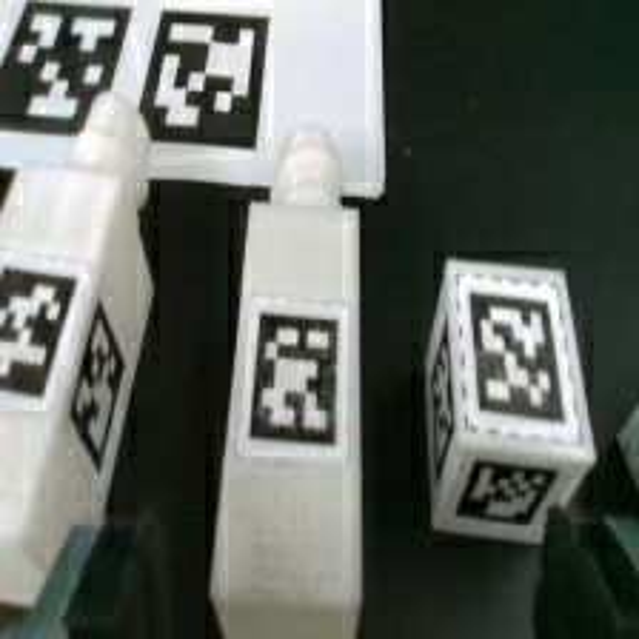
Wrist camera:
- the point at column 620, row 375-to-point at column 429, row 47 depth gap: 5.4 cm.
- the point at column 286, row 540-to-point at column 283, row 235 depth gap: 2.8 cm.
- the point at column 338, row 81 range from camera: 18.9 cm.
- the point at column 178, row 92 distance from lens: 18.5 cm.
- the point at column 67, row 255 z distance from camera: 11.8 cm.
